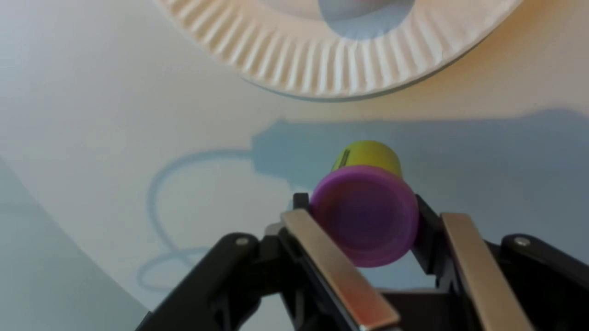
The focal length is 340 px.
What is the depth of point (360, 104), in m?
0.210
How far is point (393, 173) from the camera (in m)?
0.146
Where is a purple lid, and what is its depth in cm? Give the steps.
Position in the image: (365, 212)
Edge pixels: (334, 171), (405, 252)
Apparent size = sqrt((405 - 334)^2 + (252 - 171)^2) = 108 px
Real size: about 4.7 cm
Depth = focal length * real size / apparent size = 340 * 4.7 / 108 = 14.8 cm
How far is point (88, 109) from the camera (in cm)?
25.0
